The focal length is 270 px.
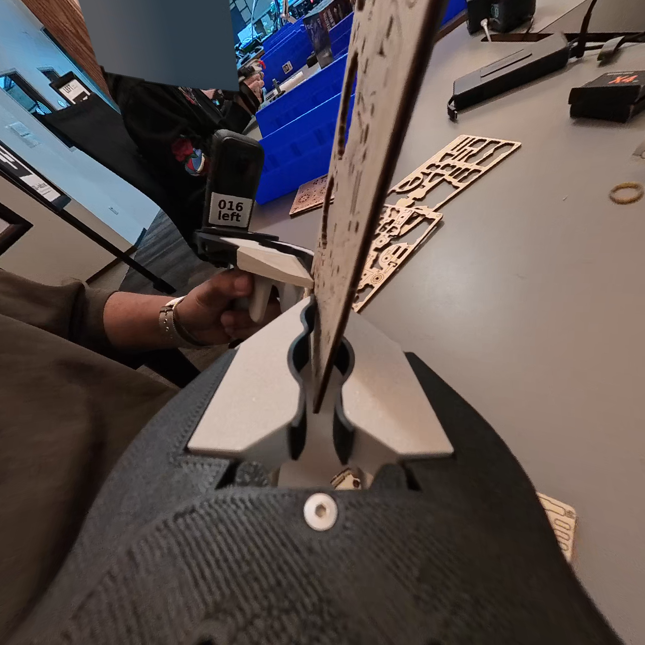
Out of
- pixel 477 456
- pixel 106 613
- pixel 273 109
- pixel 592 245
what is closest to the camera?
pixel 106 613

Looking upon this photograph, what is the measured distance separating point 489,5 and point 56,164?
454.7cm

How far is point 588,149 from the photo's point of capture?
0.26 metres

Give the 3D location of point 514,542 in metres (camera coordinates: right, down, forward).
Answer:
(0.035, 0.040, 0.050)

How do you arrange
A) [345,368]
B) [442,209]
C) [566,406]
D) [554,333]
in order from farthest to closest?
[442,209] > [554,333] > [566,406] > [345,368]

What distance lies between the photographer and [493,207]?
0.904ft

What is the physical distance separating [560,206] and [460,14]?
28.29 inches

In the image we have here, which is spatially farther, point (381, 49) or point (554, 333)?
point (554, 333)

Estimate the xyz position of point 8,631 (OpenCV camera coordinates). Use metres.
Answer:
(-0.172, 0.170, 0.151)

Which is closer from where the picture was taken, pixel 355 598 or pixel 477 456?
pixel 355 598

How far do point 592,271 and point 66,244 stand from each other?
443.6 centimetres

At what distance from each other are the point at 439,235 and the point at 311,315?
22.8 cm

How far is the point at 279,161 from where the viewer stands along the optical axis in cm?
47.6

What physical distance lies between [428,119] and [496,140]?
0.527 ft

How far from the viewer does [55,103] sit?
358.3 cm

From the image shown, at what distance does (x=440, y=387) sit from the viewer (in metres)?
0.08

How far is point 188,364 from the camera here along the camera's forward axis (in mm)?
494

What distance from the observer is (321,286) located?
127 millimetres

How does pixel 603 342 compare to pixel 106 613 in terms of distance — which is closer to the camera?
pixel 106 613

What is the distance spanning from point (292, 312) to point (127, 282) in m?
3.88

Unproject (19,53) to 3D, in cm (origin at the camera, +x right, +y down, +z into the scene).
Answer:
(-378.3, -335.6, 342.1)

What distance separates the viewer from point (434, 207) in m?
0.32

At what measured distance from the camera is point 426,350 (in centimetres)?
22.5
